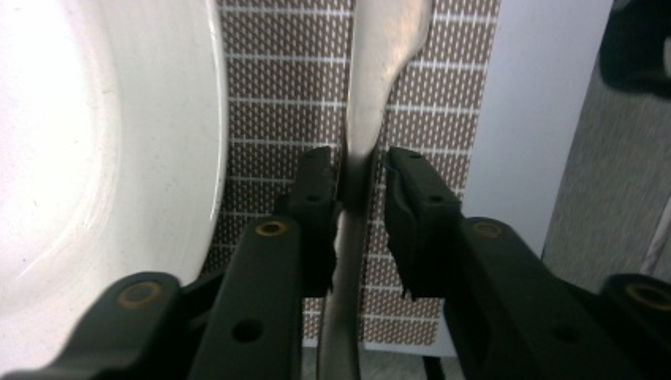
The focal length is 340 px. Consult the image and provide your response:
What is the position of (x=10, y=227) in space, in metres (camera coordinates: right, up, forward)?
(-0.111, -0.013, 0.117)

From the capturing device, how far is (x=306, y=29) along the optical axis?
10.2 centimetres

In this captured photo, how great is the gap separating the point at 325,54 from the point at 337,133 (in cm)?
2.4

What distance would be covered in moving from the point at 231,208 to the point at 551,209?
4.38 inches

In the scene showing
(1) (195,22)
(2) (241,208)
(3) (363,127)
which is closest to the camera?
(1) (195,22)

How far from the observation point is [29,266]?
0.114 metres

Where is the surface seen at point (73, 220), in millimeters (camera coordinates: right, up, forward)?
(-87, -10, 114)

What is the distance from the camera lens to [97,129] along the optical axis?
0.112 m

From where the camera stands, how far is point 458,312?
7.2 centimetres

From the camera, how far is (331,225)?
8.1 centimetres

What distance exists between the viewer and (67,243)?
4.43 inches

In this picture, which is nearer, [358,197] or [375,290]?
[358,197]

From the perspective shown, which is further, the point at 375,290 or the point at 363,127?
the point at 375,290

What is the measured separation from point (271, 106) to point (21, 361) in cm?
11.4

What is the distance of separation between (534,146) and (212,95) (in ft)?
0.321

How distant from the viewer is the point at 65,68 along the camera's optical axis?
0.107 meters

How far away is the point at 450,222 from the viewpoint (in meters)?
0.076

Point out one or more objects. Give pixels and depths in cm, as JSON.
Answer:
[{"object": "knife", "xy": [372, 119], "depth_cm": 10.3}]
